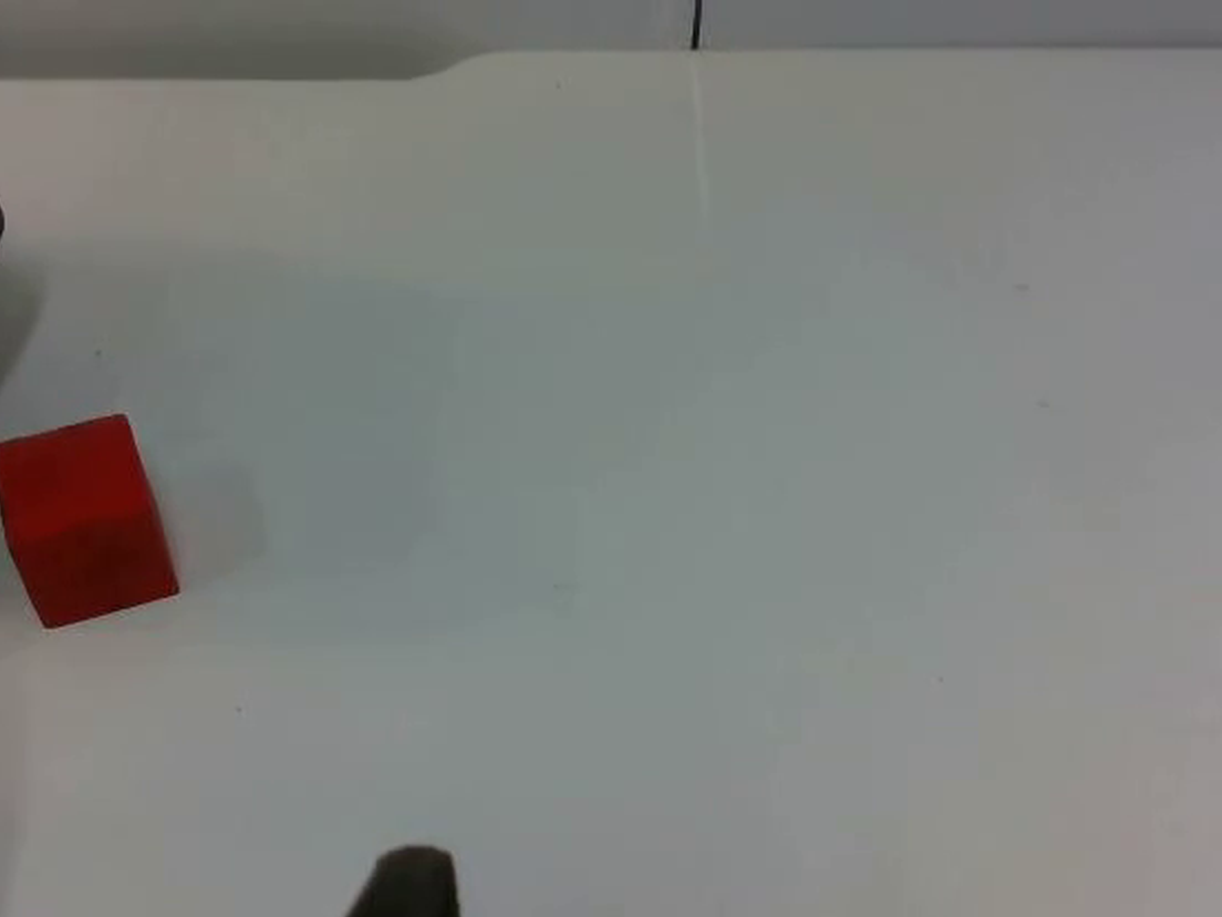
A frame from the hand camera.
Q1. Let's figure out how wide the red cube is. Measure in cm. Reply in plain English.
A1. Around 5.0 cm across.

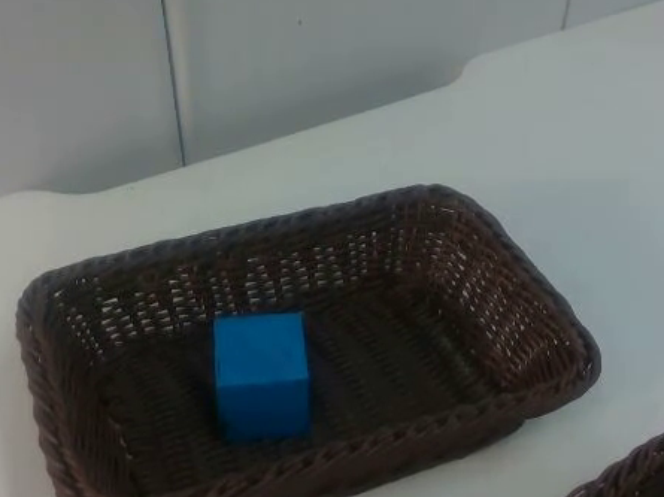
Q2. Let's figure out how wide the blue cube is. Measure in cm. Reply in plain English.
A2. Around 5.0 cm across.

